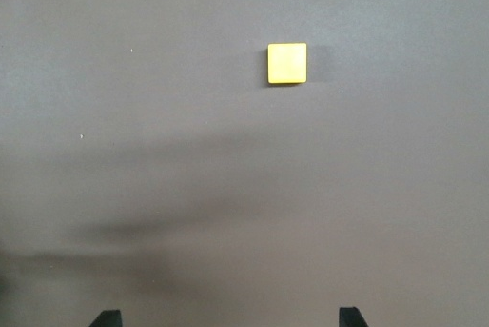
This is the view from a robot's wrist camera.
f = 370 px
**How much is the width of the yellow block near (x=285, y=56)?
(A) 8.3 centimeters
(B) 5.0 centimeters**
(B) 5.0 centimeters

